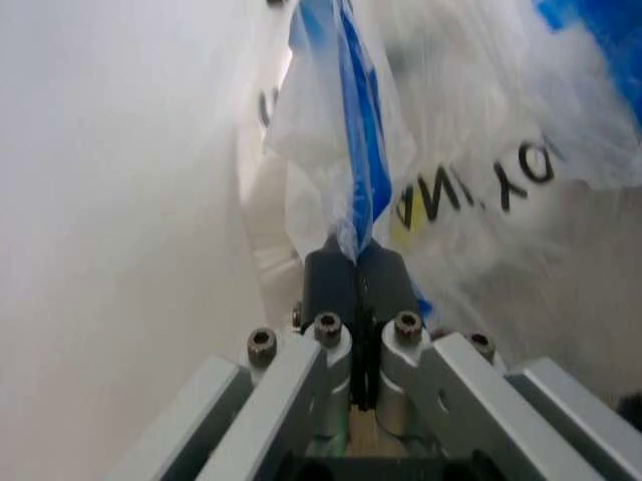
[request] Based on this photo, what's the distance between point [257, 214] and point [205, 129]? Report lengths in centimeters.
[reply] 9.5 centimeters
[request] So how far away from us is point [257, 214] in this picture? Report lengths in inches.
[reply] 15.7 inches
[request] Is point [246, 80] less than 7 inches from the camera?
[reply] no
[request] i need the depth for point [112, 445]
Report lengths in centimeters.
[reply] 49.2 centimeters
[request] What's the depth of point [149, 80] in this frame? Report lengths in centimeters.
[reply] 33.6 centimeters
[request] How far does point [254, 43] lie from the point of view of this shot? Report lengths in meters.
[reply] 0.362 meters
